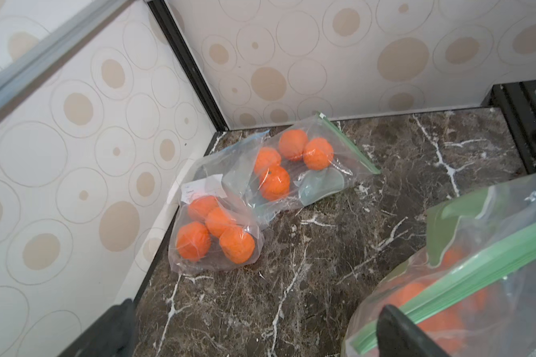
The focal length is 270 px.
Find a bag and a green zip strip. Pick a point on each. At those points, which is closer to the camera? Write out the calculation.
Bag: at (311, 162), depth ≈ 61.4 cm
Green zip strip: at (514, 251), depth ≈ 19.7 cm
Compare the depths: 19.7 < 61.4
Closer: green zip strip
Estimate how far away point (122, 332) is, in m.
0.088
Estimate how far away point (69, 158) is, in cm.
51.3
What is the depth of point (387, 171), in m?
0.568
